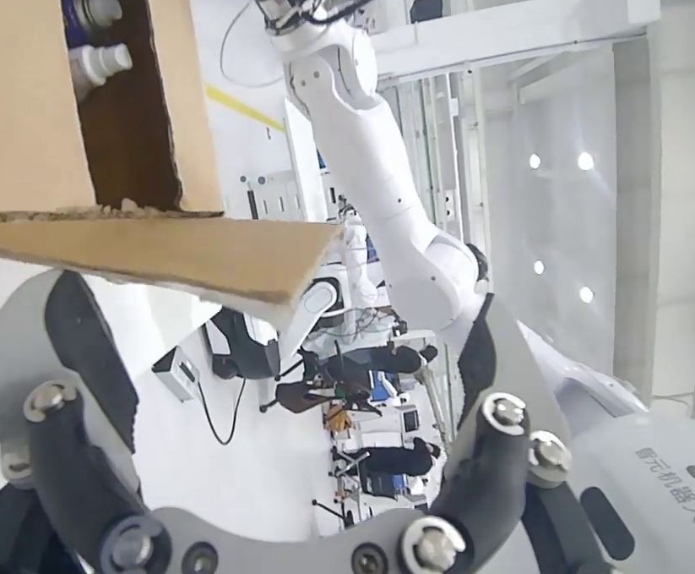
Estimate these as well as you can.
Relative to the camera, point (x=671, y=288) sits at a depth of 5280 mm.
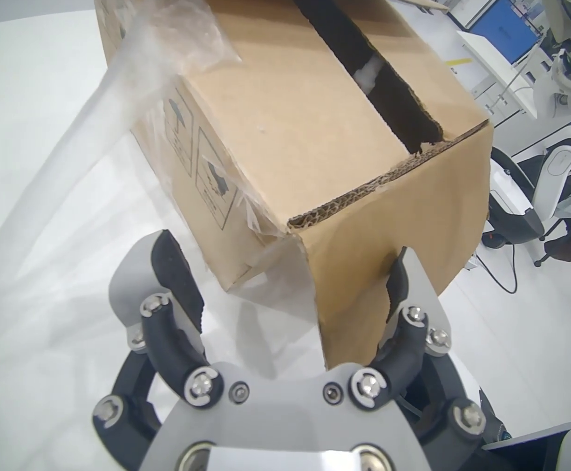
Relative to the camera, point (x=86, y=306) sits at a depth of 497 mm.
